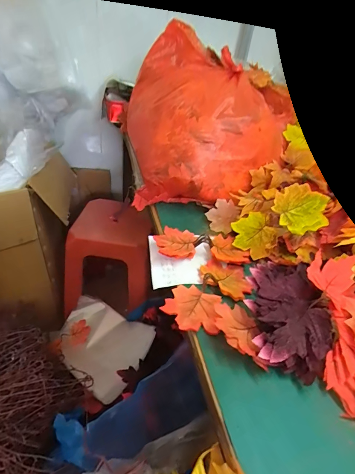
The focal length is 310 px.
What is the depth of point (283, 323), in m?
0.41
